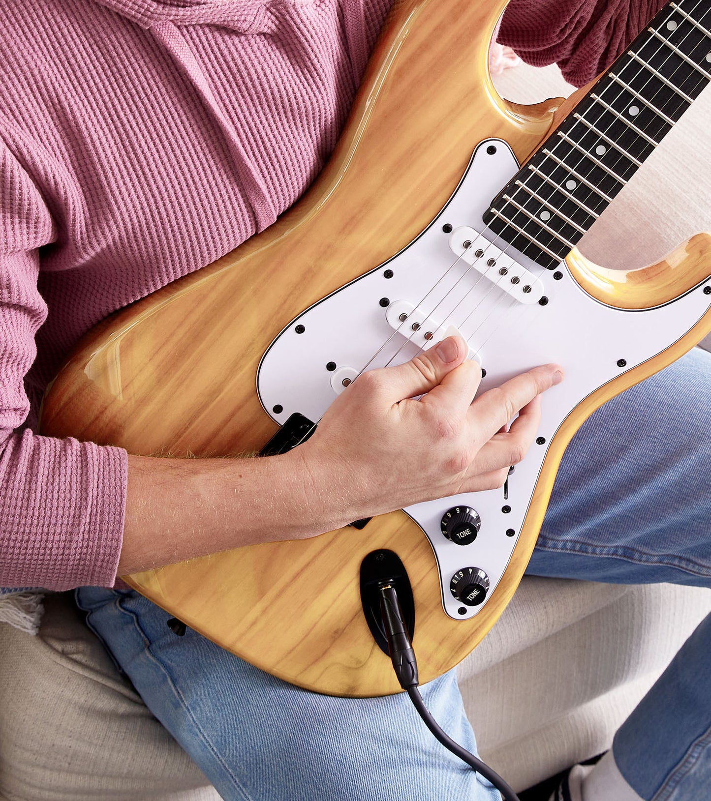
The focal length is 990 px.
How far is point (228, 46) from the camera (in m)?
0.625
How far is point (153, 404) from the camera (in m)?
0.671
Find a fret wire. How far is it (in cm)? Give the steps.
Location: (538, 221)
Endpoints: (503, 195), (574, 247)
Span in pixels = √((574 - 503)² + (247 - 195)²) = 88 px
Real span ≈ 5.9 cm
Depth = focal length × real span / span in pixels = 990 × 5.9 / 88 = 66.4 cm
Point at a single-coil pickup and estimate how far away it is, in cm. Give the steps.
Location: (495, 265)
Endpoints: (451, 232), (540, 298)
Span in pixels = √((540 - 451)² + (298 - 232)²) = 111 px
Real span ≈ 7.5 cm
Depth = focal length × real span / span in pixels = 990 × 7.5 / 111 = 66.9 cm
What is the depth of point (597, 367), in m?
0.701
